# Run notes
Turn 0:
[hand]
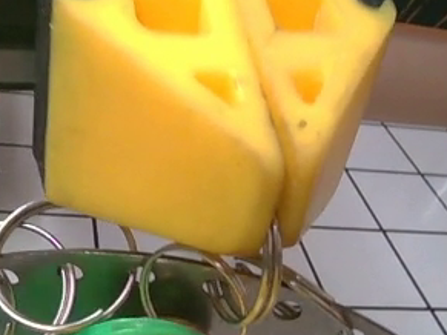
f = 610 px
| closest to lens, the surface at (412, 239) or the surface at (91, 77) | the surface at (91, 77) |
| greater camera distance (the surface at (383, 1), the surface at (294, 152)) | the surface at (383, 1) |
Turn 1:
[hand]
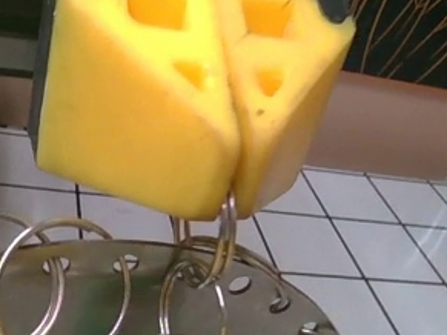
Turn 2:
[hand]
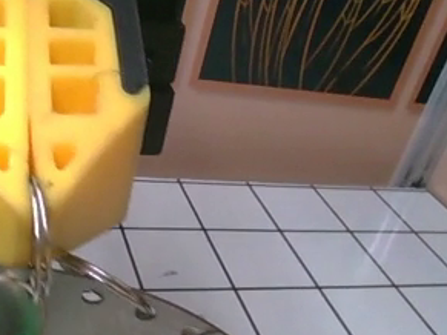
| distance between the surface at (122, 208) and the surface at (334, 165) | 86.3 centimetres |
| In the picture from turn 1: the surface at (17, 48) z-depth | 15.1 centimetres |
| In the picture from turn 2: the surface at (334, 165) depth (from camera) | 97.1 centimetres |
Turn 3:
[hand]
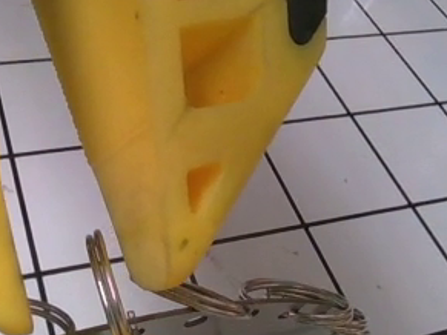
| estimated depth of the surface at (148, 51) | 7.0 centimetres |
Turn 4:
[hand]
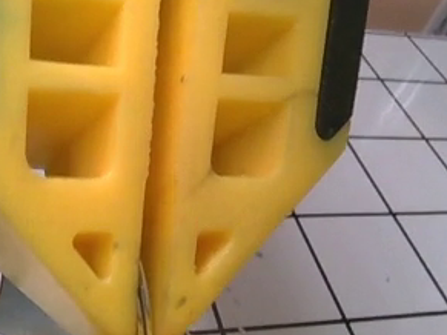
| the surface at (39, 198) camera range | 6.5 centimetres |
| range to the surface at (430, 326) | 49.1 centimetres |
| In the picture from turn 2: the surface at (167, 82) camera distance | 18.7 centimetres |
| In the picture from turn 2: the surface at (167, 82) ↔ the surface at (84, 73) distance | 6.6 centimetres |
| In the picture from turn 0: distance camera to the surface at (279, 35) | 8.2 centimetres |
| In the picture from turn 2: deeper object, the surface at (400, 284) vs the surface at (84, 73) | the surface at (400, 284) |
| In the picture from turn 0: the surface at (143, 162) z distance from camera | 7.7 centimetres |
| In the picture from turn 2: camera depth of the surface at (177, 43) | 18.6 centimetres |
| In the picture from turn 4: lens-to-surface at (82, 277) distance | 6.9 centimetres |
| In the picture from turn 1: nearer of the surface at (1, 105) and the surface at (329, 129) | the surface at (1, 105) |
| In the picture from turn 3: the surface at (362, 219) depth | 48.7 centimetres |
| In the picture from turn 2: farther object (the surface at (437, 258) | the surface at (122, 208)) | the surface at (437, 258) |
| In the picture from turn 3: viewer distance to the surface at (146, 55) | 7.0 centimetres |
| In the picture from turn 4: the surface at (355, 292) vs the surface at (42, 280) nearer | the surface at (42, 280) |
